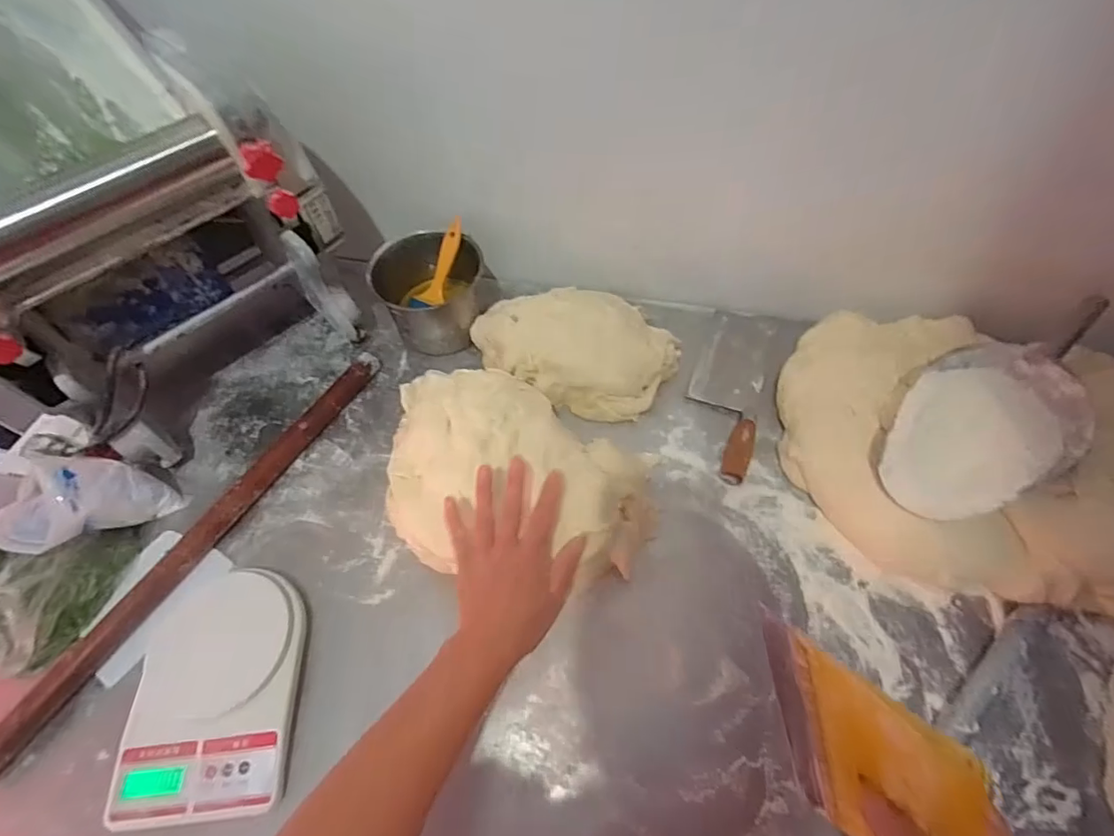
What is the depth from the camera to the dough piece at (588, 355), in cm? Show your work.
Edges: (486, 310), (653, 403)
Physical size across the view ≈ 26.3 cm
Size in the image = √((653 − 486)² + (403 − 310)²) = 191 px
Focal length ≈ 510 px
Distance = focal length × physical size ÷ size in the image = 510 × 26.3 ÷ 191 = 70.2 cm
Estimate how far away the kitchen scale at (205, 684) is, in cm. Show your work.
Edges: (245, 568), (189, 824)
Physical size across the view ≈ 26.5 cm
Size in the image = √((245 − 189)² + (824 − 568)²) = 262 px
Distance = focal length × physical size ÷ size in the image = 510 × 26.5 ÷ 262 = 51.6 cm
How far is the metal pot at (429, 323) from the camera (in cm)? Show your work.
Edges: (427, 231), (428, 355)
Physical size across the view ≈ 17.9 cm
Size in the image = √((428 − 427)² + (355 − 231)²) = 124 px
Distance = focal length × physical size ÷ size in the image = 510 × 17.9 ÷ 124 = 73.6 cm
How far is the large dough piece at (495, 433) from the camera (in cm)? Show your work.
Edges: (386, 476), (648, 476)
Physical size across the view ≈ 29.3 cm
Size in the image = 648 − 386 = 262 px
Distance = focal length × physical size ÷ size in the image = 510 × 29.3 ÷ 262 = 57.0 cm
